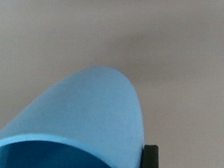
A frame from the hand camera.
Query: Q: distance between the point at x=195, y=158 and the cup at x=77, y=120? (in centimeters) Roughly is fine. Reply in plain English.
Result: Close to 32cm.
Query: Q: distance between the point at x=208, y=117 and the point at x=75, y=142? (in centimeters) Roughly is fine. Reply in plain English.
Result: Close to 30cm.
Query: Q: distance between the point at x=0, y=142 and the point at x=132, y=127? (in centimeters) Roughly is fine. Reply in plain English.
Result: Close to 6cm.
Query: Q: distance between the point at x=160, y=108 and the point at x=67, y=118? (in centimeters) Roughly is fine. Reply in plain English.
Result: Close to 28cm.
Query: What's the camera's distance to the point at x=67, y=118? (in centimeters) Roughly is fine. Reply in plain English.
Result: Looks like 13cm.
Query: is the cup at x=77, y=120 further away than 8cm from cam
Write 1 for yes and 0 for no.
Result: 1
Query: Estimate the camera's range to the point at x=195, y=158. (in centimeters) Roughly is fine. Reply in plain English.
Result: It's about 42cm away.
